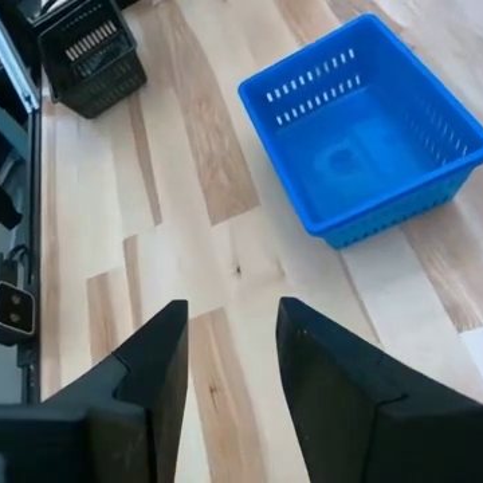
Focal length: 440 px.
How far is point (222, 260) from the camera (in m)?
0.36
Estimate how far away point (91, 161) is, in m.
0.50
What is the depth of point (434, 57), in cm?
36.1
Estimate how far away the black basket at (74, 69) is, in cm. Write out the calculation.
Actual span ~ 12.2 cm
Opposite edges: (46, 71), (134, 42)
Apparent span = sqrt((134 - 46)**2 + (71 - 42)**2) = 93 px
Depth = focal length * actual span / apparent span = 440 * 12.2 / 93 = 57.7 cm
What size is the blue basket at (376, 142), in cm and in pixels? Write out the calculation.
Actual span ~ 11.5 cm
Opposite edges: (280, 176), (443, 86)
Apparent span = sqrt((443 - 280)**2 + (176 - 86)**2) = 186 px
